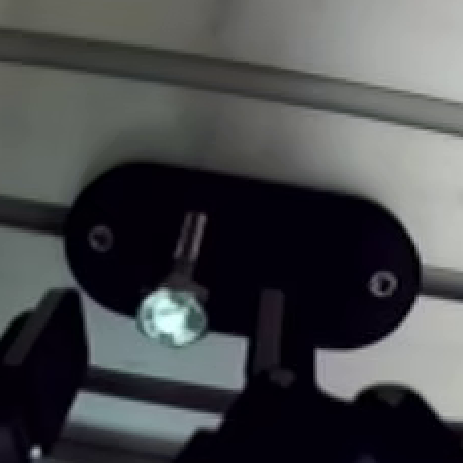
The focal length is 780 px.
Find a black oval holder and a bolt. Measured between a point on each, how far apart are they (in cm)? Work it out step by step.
Black oval holder: at (302, 241), depth ≈ 21.9 cm
Bolt: at (381, 282), depth ≈ 22.3 cm
Gap across the image ≈ 2.5 cm
Depth gap = 22.3 − 21.9 = 0.4 cm
Total distance = √(gap across the image² + depth gap²) = √(2.5² + 0.4²) = 2.5 cm
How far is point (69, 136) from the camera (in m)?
0.22
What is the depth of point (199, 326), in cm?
17.8
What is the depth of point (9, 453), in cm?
12.0
